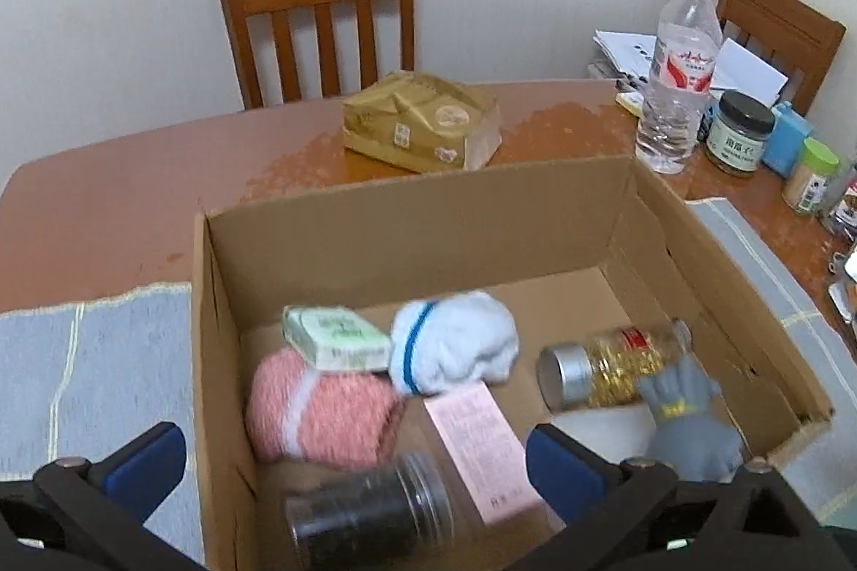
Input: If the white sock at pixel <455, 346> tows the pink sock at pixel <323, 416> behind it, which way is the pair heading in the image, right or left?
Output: Right.
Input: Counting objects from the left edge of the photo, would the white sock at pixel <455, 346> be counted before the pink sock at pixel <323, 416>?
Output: No.
